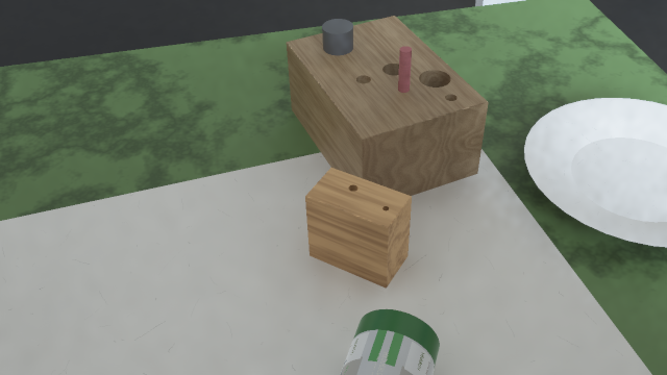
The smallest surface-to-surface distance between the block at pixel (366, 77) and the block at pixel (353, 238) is 2.4 cm.
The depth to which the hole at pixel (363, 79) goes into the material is 0.4 cm.
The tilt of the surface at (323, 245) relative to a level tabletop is 90 deg.
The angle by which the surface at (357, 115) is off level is 0 deg.
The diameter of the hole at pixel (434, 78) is 2.4 cm.
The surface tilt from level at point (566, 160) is 24 deg.
